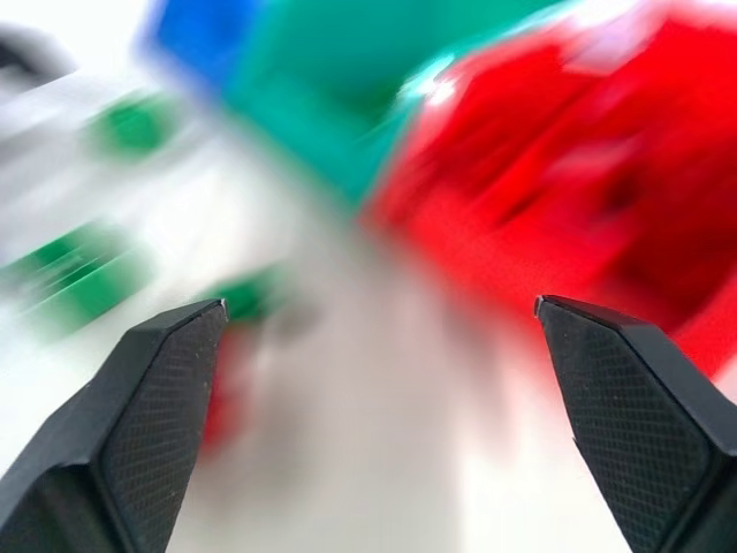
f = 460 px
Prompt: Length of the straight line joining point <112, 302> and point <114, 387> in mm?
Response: 152 millimetres

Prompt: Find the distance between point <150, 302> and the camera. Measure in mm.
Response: 203 millimetres

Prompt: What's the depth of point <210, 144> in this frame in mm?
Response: 292 millimetres

